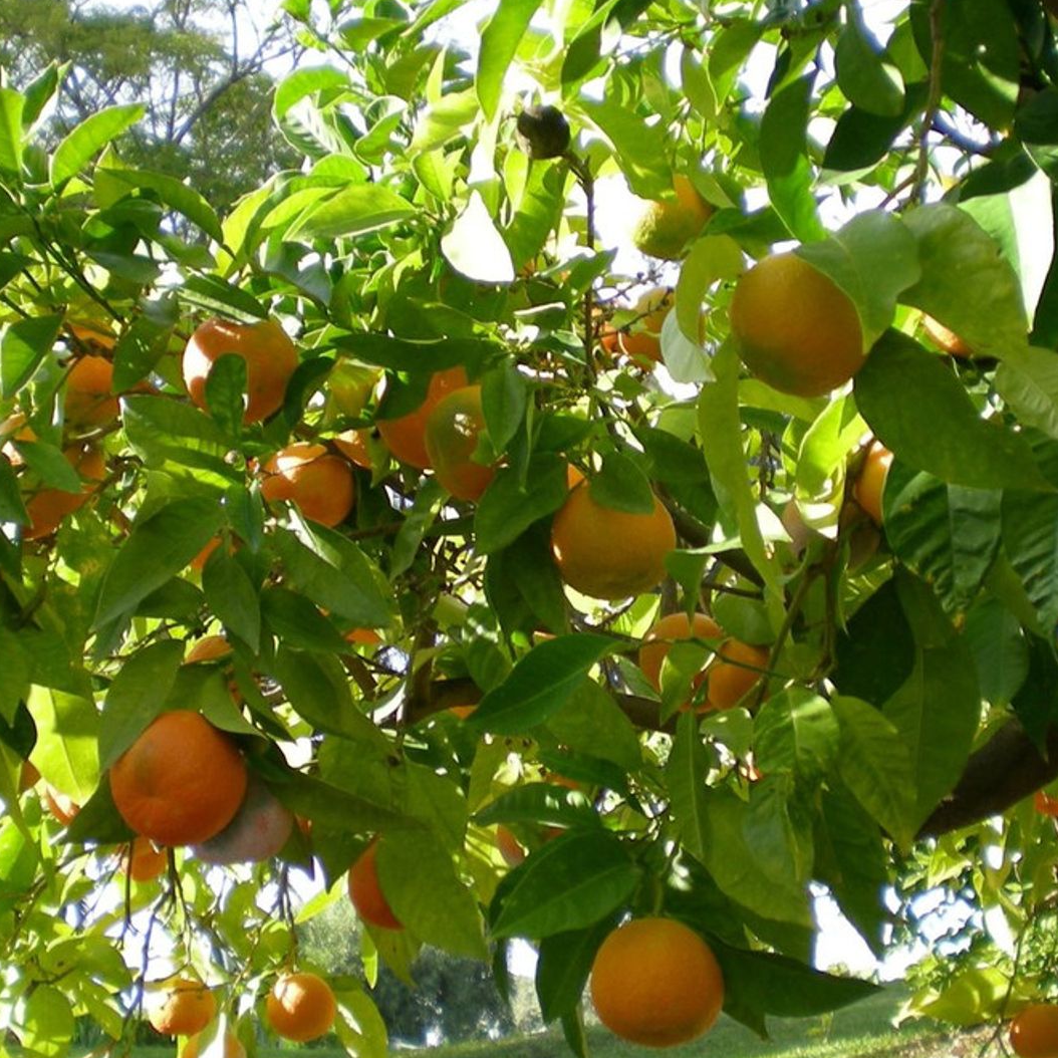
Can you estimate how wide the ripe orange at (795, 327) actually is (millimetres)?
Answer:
71 mm
